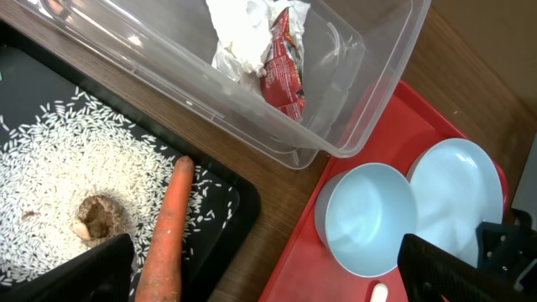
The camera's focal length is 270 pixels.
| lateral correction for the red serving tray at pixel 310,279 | Right. |
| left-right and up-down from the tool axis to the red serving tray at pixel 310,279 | Right 4.8 centimeters, then down 19.5 centimeters. |
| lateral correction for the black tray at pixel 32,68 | Left. |
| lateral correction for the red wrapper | Right. |
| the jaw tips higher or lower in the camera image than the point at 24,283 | Higher. |
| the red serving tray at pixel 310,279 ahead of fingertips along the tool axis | 14.3 centimeters. |
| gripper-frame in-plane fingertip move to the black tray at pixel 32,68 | Left 19.9 centimeters, then up 3.5 centimeters. |
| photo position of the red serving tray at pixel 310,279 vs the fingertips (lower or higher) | Lower. |
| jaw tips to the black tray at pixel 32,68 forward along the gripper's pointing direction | 16.4 centimeters. |
